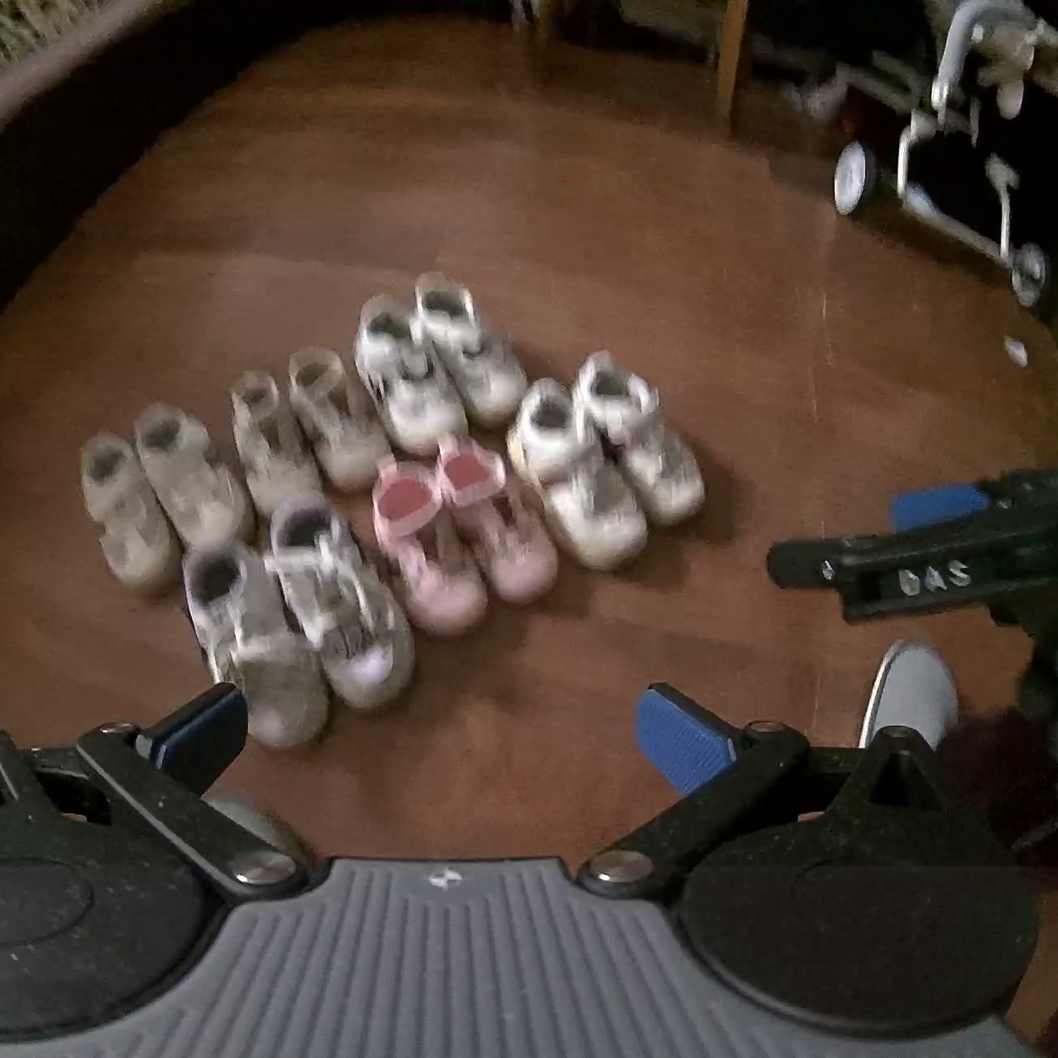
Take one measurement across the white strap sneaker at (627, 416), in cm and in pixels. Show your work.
Real size: about 16.7 cm
Opposite edges: (588, 358), (693, 513)
Size in pixels = sqrt((693 - 588)^2 + (513 - 358)^2) = 187 px
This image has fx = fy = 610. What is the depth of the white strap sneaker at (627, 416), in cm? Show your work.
Depth = focal length * real size / size in pixels = 610 * 16.7 / 187 = 54.5 cm
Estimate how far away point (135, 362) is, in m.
0.624
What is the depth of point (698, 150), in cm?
81.6
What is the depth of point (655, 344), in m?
0.617
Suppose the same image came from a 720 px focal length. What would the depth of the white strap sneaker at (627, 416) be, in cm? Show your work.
Depth = focal length * real size / size in pixels = 720 * 16.7 / 187 = 64.3 cm
